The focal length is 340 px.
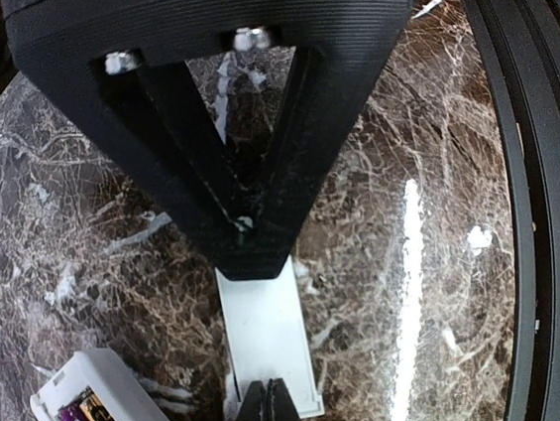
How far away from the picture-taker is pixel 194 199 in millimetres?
71

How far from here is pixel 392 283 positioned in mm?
105

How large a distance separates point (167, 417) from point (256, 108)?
0.118 metres

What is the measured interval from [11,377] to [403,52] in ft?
0.732

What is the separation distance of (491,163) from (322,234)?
0.073m

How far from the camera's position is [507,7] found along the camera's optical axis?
0.454 feet

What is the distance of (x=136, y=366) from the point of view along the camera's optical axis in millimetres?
102

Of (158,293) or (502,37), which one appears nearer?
(158,293)

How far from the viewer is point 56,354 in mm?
105

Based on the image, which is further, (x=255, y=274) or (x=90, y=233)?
(x=90, y=233)

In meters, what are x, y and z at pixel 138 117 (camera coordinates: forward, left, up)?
(0.059, 0.027, 0.018)

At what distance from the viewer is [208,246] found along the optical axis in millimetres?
81

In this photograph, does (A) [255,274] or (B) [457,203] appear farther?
(B) [457,203]

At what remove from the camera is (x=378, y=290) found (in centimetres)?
10.5

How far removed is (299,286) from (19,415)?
13.4cm

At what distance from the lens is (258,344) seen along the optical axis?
0.102 m

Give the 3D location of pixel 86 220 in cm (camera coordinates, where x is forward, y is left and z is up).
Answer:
(12.0, 7.7, -0.4)

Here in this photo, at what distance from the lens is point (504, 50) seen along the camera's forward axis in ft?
0.427

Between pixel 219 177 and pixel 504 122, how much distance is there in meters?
0.117

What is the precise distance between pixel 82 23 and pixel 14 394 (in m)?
0.150

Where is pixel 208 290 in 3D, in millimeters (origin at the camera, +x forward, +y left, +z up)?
(109, 24, -26)
